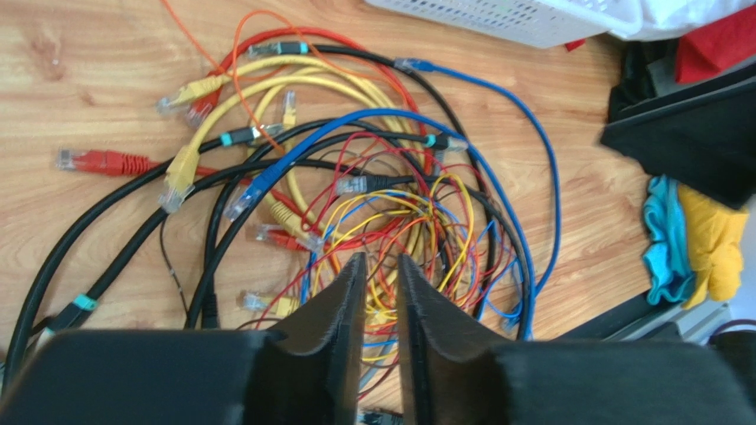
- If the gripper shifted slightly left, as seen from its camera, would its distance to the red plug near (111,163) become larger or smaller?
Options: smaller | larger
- smaller
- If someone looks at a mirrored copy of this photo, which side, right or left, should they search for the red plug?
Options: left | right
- right
